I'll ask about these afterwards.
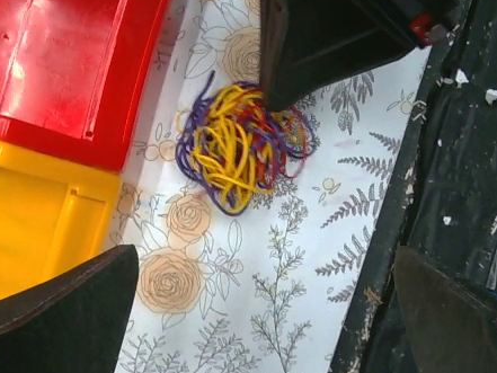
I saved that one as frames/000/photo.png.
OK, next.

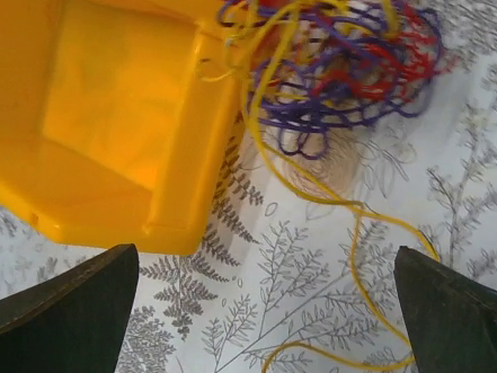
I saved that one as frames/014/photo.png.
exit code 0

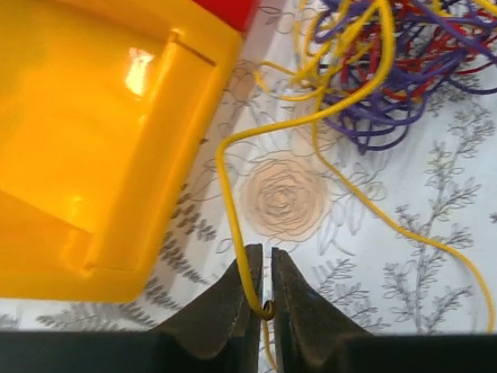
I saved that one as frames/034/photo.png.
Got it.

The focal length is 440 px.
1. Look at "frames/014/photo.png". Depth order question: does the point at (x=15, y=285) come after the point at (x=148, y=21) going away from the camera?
Yes.
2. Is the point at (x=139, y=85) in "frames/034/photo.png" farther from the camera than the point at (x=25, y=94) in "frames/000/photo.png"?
No.
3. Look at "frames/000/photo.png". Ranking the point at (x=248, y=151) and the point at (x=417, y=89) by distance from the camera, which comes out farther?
The point at (x=417, y=89).
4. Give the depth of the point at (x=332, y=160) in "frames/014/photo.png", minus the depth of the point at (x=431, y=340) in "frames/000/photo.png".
10.1 centimeters.
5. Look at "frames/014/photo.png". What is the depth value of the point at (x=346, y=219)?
21.2 centimeters.
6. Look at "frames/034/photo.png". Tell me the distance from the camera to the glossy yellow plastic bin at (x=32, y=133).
22.6 centimeters.
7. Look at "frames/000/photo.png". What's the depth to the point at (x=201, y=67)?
27.7 centimeters.
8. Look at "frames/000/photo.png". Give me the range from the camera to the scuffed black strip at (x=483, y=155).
29.5 centimeters.
